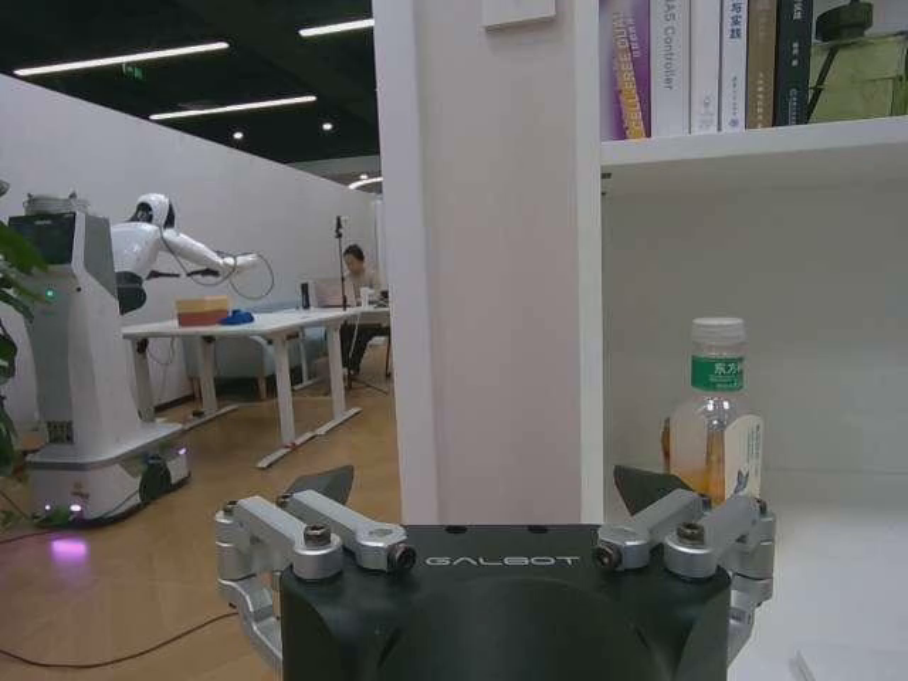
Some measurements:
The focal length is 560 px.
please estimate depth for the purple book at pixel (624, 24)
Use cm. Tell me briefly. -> Depth: 46.0 cm.
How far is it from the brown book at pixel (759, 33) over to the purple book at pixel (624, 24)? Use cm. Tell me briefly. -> Looks like 10.4 cm.
